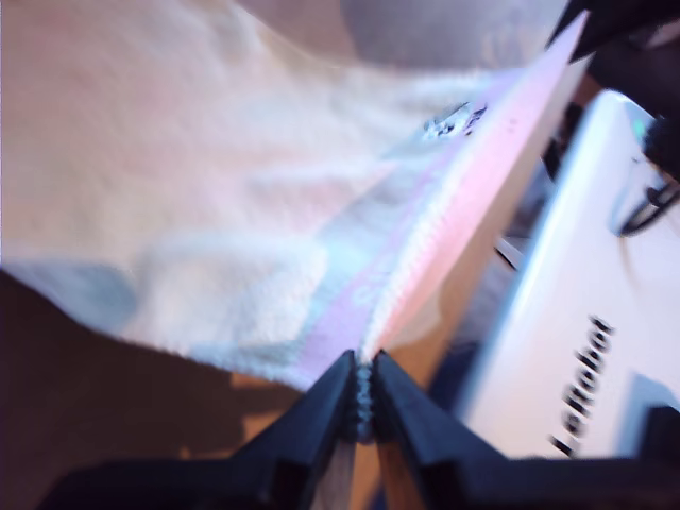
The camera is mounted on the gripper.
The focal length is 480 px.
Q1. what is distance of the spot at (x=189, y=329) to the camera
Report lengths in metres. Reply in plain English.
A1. Measured from the camera, the spot at (x=189, y=329) is 0.259 m away.

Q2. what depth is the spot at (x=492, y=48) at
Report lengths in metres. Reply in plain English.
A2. Measured from the camera, the spot at (x=492, y=48) is 0.429 m away.

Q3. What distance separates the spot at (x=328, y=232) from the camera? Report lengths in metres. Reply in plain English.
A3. Measured from the camera, the spot at (x=328, y=232) is 0.307 m away.

